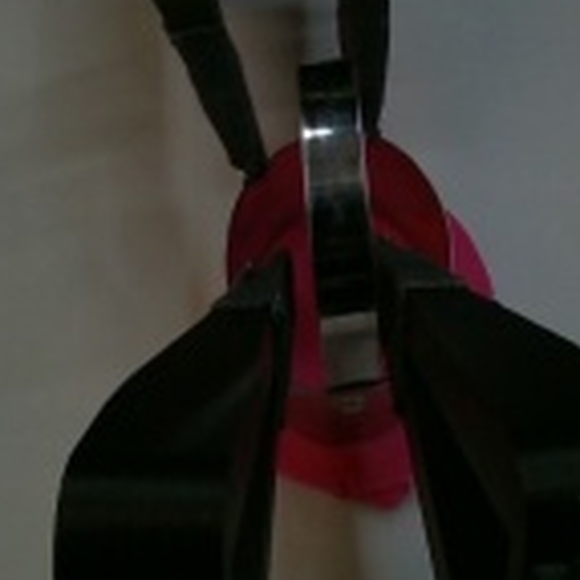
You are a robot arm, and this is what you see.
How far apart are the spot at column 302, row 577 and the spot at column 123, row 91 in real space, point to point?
roughly 14.3 cm

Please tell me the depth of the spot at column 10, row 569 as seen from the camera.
Around 18.2 cm.

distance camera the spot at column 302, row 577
Estimated at 17.8 cm.

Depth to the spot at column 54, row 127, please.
Looks like 23.1 cm.

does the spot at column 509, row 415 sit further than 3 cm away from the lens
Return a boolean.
True

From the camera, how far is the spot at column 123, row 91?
Roughly 23.4 cm.

